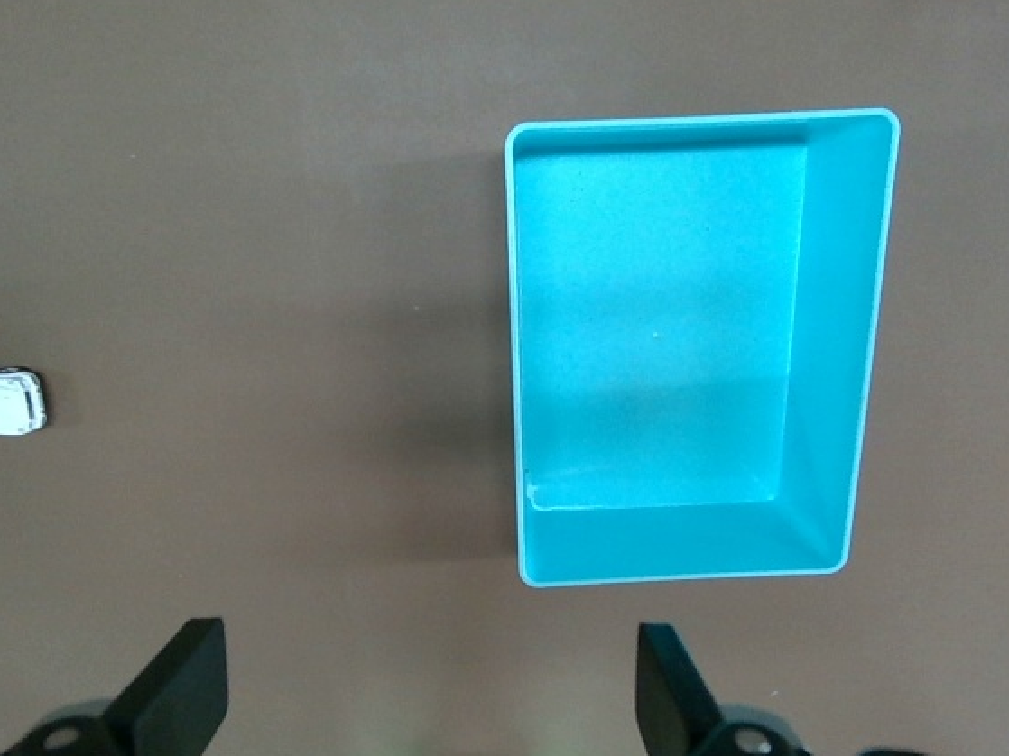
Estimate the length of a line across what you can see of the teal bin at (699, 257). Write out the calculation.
True span ≈ 25.5 cm
Edges: (514, 353), (873, 341)
Span in the image = √((873 − 514)² + (353 − 341)²) = 359 px
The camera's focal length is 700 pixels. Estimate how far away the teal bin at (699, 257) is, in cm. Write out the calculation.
Depth = focal length × true span ÷ span in the image = 700 × 25.5 ÷ 359 = 49.7 cm
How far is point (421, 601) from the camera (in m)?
0.629
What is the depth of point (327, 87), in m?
0.504
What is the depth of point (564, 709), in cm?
66.5
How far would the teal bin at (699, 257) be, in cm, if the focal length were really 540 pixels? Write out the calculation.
Depth = focal length × true span ÷ span in the image = 540 × 25.5 ÷ 359 = 38.4 cm
